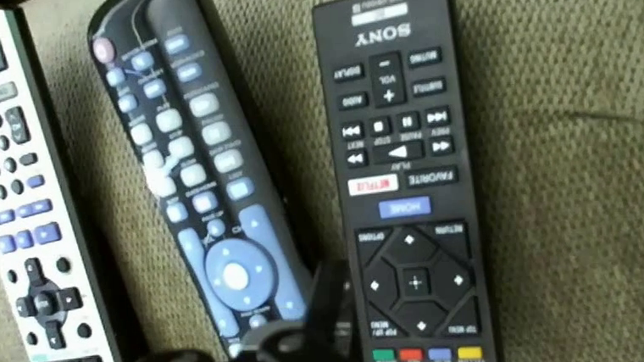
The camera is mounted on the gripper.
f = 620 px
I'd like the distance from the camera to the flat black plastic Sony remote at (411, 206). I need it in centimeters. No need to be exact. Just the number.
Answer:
17
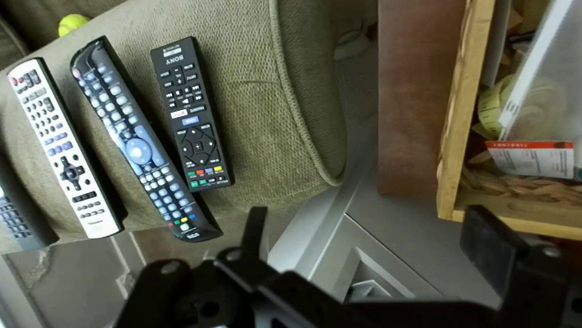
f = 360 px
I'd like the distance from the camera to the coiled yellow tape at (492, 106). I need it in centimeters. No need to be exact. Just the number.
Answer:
31
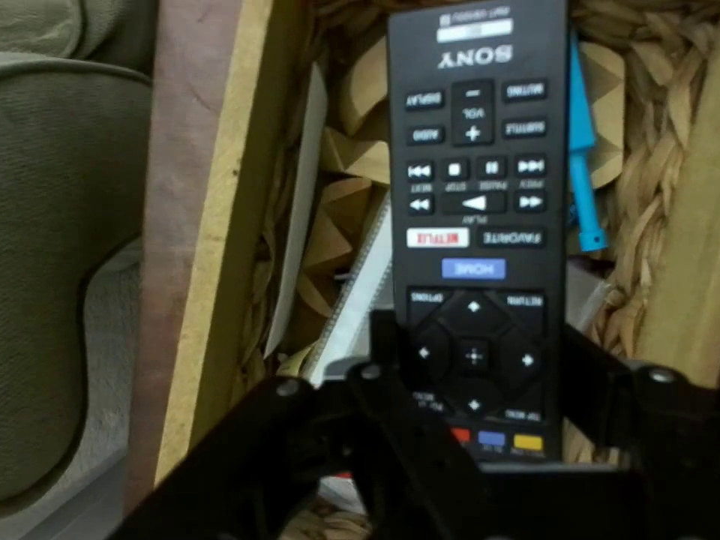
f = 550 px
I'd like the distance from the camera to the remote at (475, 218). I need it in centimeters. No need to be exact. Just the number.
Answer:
14
